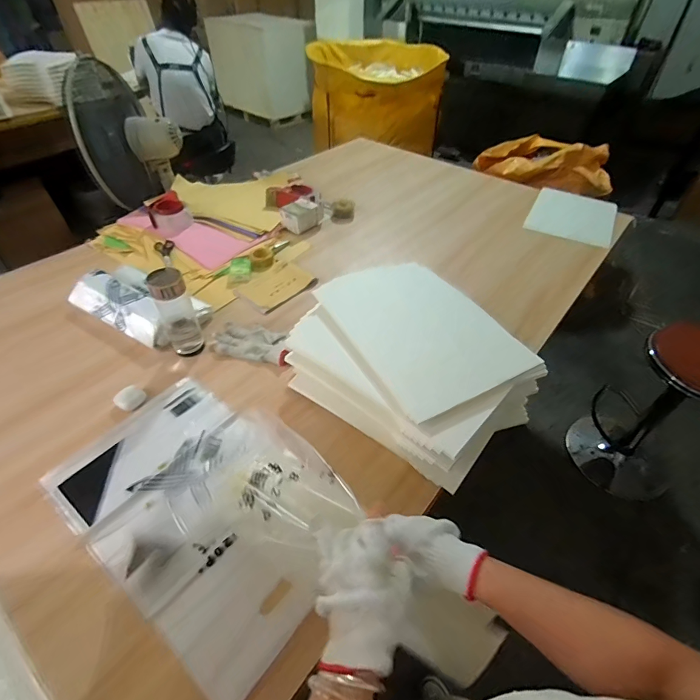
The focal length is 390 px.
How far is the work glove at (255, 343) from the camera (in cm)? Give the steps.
Endpoints: (213, 338), (289, 351)
Actual span ≈ 17.0 cm
Span in pixels = √((289 − 213)² + (351 − 338)²) = 77 px
Distance from the camera = focal length × actual span ÷ span in pixels = 390 × 17.0 ÷ 77 = 86.1 cm
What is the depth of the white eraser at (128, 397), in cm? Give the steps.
Endpoints: (117, 407), (143, 389)
Actual span ≈ 6.1 cm
Span in pixels = √((143 − 117)² + (407 − 389)²) = 32 px
Distance from the camera = focal length × actual span ÷ span in pixels = 390 × 6.1 ÷ 32 = 74.3 cm
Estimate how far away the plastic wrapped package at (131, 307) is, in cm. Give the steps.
Endpoints: (95, 271), (204, 324)
Actual span ≈ 28.8 cm
Span in pixels = √((204 − 95)² + (324 − 271)²) = 121 px
Distance from the camera = focal length × actual span ÷ span in pixels = 390 × 28.8 ÷ 121 = 92.8 cm
